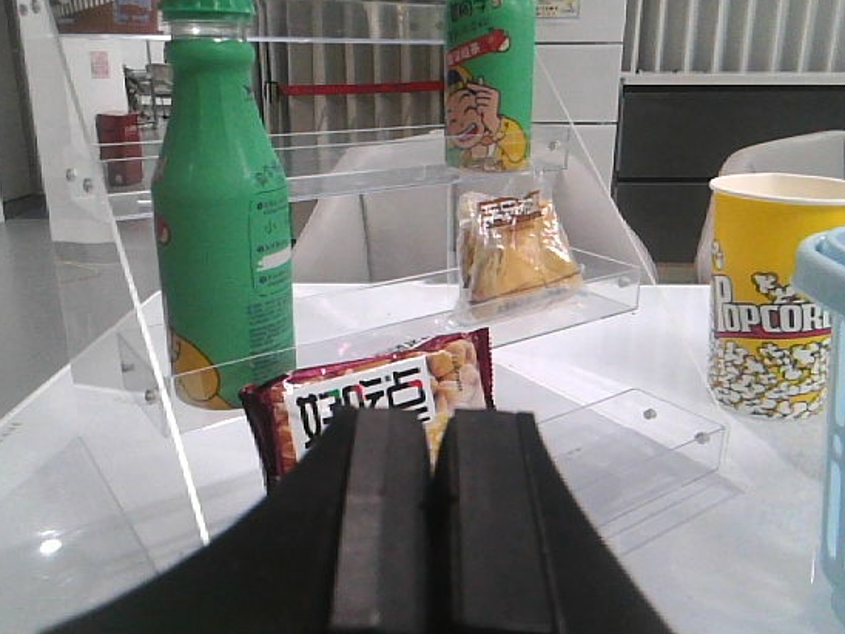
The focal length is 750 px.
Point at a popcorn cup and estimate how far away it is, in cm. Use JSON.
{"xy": [768, 349], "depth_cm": 57.8}
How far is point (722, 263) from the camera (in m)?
0.586
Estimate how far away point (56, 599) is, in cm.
40.2
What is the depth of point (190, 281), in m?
0.368
